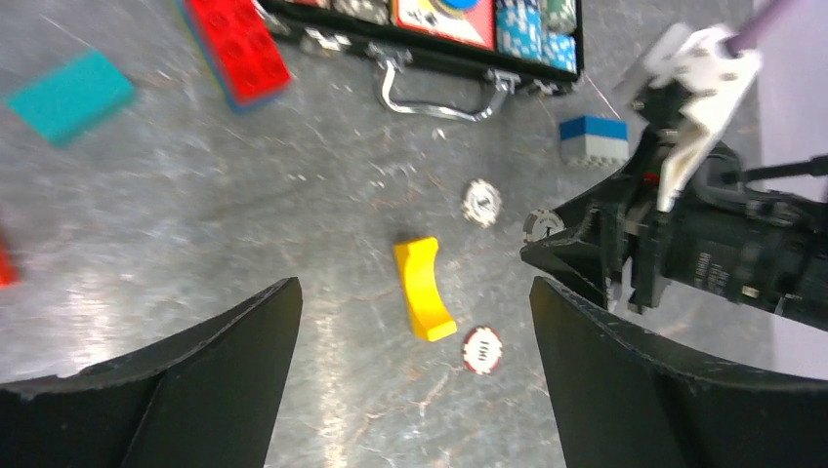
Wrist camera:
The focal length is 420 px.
I'd like the distance from the camera to the red brick at column 238, row 44. (in mm) Roughly is fine. Number only. Answer: 234
What lateral offset do the fingertips have to make up to be aligned with the red brick at column 238, row 44 in mm? Roughly is fine. Answer: left 99
State the lateral offset of the red-edged chip at column 483, row 349 with respect to the gripper tips. (in mm) Roughly is fine. Answer: right 57
What direction, left or right, puts the gripper in line with the teal block at column 68, row 96? Answer: left
Advance the TCP 74 mm along its approach direction: would it remain short of the yellow block at column 424, row 290? Answer: Yes
how far left-right is the yellow block at column 424, row 290 relative to the hand
(in mm) Roughly is fine. Answer: right 5
Given the gripper's current pointing direction, how far ahead of the fingertips is the red-edged chip at column 483, row 349 in mm? Roughly is fine. Number only. Answer: 76
